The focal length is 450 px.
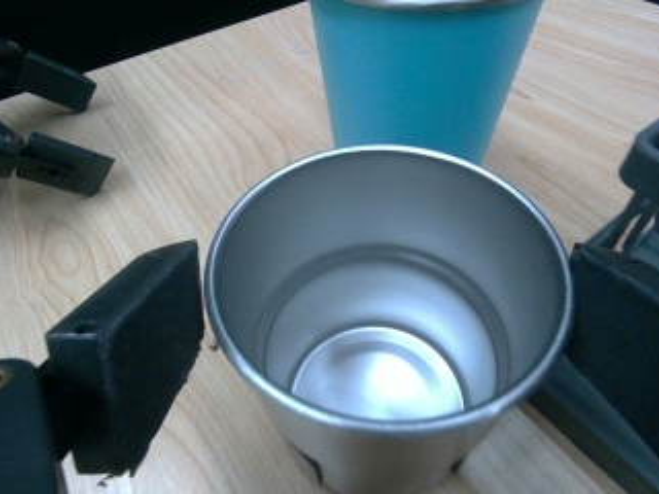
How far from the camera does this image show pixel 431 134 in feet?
0.504

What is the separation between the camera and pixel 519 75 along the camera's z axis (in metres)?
0.305

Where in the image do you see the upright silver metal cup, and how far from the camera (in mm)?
(384, 318), 153 mm

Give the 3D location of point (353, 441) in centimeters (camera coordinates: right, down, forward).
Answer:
(0.4, 3.1, 7.1)

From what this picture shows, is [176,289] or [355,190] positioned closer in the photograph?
[176,289]

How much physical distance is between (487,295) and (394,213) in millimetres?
33

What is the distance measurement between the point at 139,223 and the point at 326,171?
0.151 m

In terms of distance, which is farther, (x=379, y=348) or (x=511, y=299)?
(x=379, y=348)

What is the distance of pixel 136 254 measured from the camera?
21.5 centimetres

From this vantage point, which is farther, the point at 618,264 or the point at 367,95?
the point at 367,95

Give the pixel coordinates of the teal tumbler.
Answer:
(425,71)

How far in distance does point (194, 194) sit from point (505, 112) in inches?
7.62

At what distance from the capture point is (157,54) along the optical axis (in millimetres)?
357

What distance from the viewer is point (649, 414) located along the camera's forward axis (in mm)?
69

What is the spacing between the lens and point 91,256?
0.215 m

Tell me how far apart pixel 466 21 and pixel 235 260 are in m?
0.091

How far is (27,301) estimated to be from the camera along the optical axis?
0.653 feet

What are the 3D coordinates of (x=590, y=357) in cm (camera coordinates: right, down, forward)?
(4.8, 2.0, 8.2)

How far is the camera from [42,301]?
199 mm
